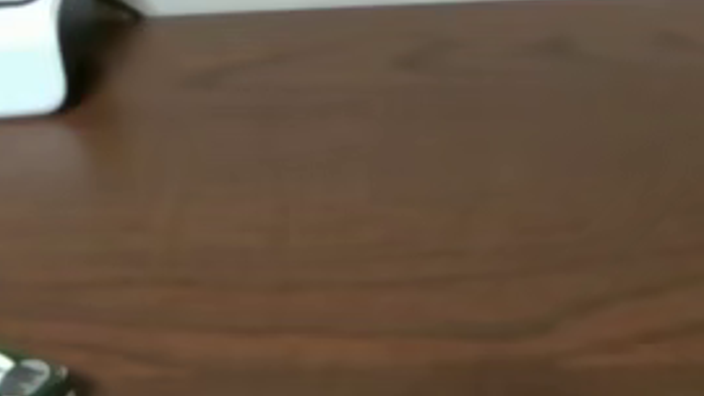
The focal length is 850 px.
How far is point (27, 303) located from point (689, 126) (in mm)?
335

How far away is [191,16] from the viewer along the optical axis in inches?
23.82

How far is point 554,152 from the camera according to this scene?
0.428 meters

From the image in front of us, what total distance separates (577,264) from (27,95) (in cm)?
32.5

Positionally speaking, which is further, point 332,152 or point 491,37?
point 491,37

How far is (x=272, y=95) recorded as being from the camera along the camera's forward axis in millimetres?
500

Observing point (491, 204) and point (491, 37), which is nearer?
point (491, 204)

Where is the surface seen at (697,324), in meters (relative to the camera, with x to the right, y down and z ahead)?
(0.133, 0.048, 0.325)

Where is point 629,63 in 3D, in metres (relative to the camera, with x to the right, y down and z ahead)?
(0.166, -0.080, 0.498)

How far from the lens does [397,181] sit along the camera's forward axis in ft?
1.376

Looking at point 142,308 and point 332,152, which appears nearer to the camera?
point 142,308

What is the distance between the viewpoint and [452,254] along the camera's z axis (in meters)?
0.371

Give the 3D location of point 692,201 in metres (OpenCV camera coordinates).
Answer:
(0.157, 0.002, 0.388)

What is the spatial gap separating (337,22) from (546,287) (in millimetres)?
292

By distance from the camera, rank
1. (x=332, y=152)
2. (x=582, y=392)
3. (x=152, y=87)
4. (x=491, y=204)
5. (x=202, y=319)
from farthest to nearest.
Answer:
1. (x=152, y=87)
2. (x=332, y=152)
3. (x=491, y=204)
4. (x=202, y=319)
5. (x=582, y=392)

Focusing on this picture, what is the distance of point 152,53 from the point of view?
560 millimetres

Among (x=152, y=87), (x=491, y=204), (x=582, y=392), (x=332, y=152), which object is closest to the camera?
(x=582, y=392)

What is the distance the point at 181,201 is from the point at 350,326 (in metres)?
0.125

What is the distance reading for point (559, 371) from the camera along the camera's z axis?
31.3cm

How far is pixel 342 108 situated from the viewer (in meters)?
0.482

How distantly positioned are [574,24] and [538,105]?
10.8 centimetres

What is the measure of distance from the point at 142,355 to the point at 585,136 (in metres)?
0.246

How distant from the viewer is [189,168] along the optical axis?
443 mm
